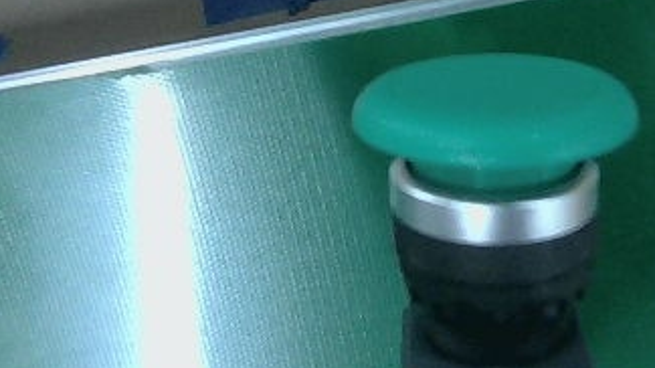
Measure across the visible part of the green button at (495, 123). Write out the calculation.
True size ≈ 4.2 cm
Edges: (354, 123), (635, 123)
Apparent size = 635 - 354 = 281 px
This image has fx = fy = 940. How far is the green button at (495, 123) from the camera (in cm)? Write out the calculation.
Depth = focal length × true size / apparent size = 940 × 4.2 / 281 = 14.0 cm
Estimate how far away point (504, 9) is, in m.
0.17
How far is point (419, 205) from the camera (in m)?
0.14
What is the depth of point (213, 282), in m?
0.18
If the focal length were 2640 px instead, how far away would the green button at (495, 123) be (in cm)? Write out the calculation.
Depth = focal length × true size / apparent size = 2640 × 4.2 / 281 = 39.5 cm
